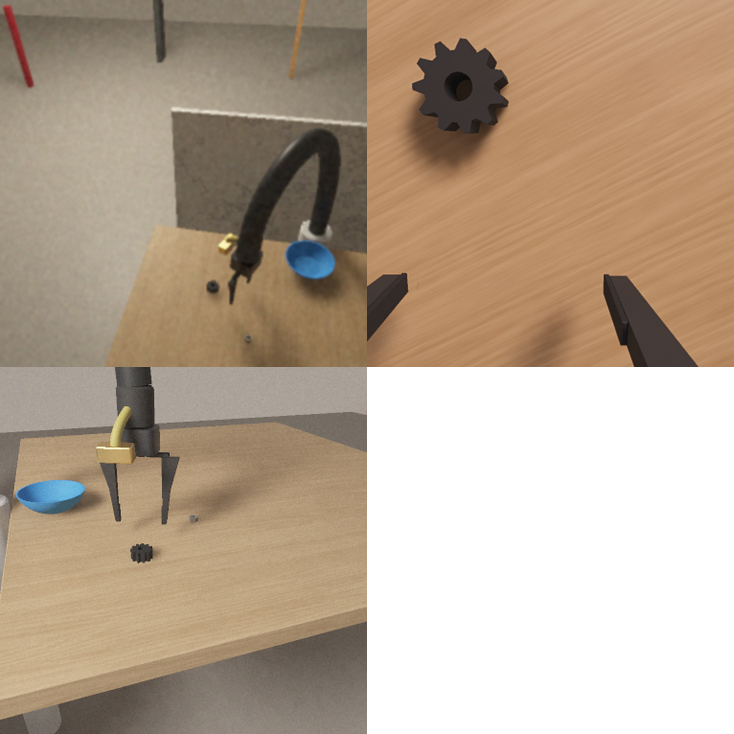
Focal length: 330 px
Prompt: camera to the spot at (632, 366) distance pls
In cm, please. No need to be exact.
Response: 16 centimetres

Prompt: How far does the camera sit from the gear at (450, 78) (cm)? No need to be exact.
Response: 13 centimetres

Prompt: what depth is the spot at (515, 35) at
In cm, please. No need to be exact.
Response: 14 centimetres

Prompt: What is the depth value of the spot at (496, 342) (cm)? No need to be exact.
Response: 15 centimetres

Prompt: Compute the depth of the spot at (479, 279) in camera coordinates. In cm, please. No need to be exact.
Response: 15 centimetres

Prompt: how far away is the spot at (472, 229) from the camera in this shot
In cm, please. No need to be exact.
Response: 15 centimetres

